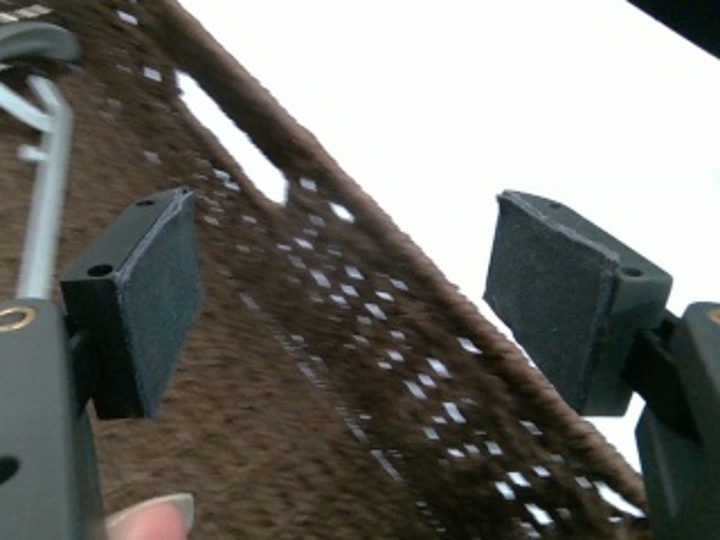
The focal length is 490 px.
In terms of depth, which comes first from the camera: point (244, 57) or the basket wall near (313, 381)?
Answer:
the basket wall near (313, 381)
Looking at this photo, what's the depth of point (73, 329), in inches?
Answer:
3.0in
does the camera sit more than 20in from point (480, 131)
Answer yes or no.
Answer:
no
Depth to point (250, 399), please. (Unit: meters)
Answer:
0.225m
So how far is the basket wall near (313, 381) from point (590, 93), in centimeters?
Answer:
38.1cm
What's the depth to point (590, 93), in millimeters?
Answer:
456mm
